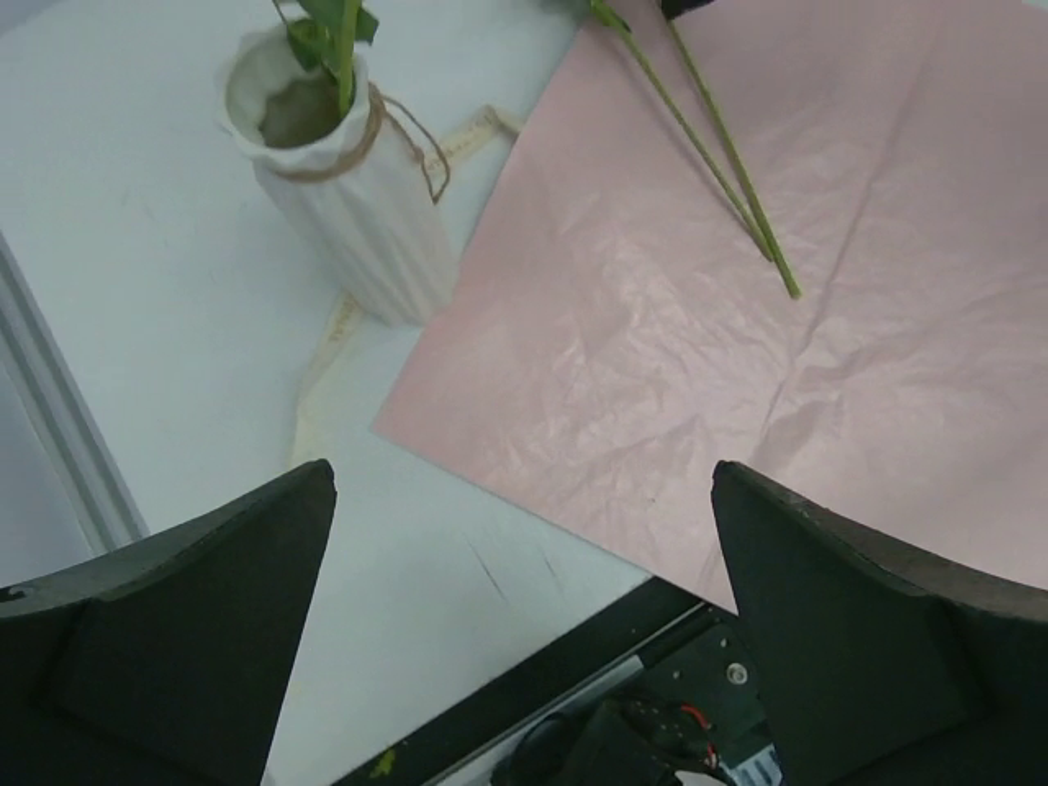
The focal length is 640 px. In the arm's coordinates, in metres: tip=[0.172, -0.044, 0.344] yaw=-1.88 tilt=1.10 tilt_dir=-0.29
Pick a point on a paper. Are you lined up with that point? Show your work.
Paper: pixel (619, 347)
Where the gripper would land if lowered straight down: (541, 521)
Gap right in the picture ≈ 0.060 m
Gap up in the picture ≈ 0.130 m
Picture right, in the arm's axes = (cos(yaw), sin(yaw)) = (cos(-1.88), sin(-1.88)) = (-0.304, -0.953)
Picture up, in the arm's axes = (-sin(yaw), cos(yaw)) = (0.953, -0.304)
Move = gap right × picture right + gap up × picture up = 0.060 × (-0.304, -0.953) + 0.130 × (0.953, -0.304) = (0.106, -0.097) m
New position = tip + move = (0.172, -0.044) + (0.106, -0.097) = (0.278, -0.141) m
Length of the move = √(0.106² + (-0.097)²) = 0.144 m
Lined up (within 0.02 m)? 0.144 ≥ 0.02, so no
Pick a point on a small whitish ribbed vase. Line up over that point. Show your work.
Small whitish ribbed vase: pixel (369, 220)
Where the gripper would land if lowered straight down: (541, 521)
Gap right in the picture ≈ -0.085 m
Gap up in the picture ≈ 0.146 m
Picture right, in the arm's axes = (cos(yaw), sin(yaw)) = (cos(-1.88), sin(-1.88)) = (-0.304, -0.953)
Picture up, in the arm's axes = (-sin(yaw), cos(yaw)) = (0.953, -0.304)
Move = gap right × picture right + gap up × picture up = -0.085 × (-0.304, -0.953) + 0.146 × (0.953, -0.304) = (0.165, 0.037) m
New position = tip + move = (0.172, -0.044) + (0.165, 0.037) = (0.337, -0.007) m
Length of the move = √(0.165² + 0.037²) = 0.169 m
Lined up before moving (within 0.02 m)? 0.169 ≥ 0.02, so no
